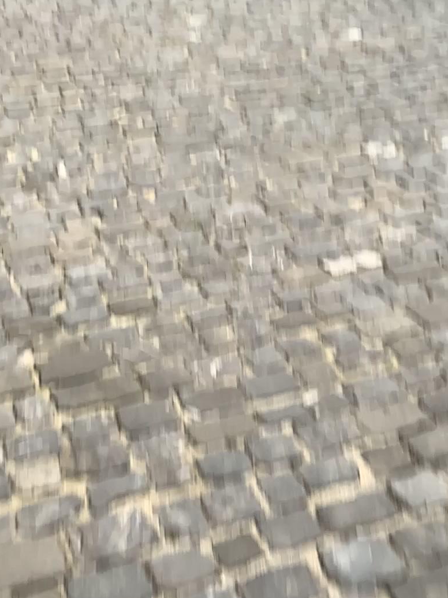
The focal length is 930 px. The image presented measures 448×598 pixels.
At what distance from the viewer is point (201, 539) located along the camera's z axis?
1.91 m

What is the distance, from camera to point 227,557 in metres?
1.87

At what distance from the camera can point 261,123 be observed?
4385mm

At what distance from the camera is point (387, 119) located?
4.46m

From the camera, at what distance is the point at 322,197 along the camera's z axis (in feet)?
11.7

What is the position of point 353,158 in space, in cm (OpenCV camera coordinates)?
(55, -60, 396)

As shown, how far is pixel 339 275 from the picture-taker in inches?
117

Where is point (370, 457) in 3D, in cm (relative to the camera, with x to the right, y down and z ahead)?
(34, 37, 215)

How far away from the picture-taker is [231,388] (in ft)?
7.86

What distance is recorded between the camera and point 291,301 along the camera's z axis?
283cm

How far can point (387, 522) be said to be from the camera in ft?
6.42
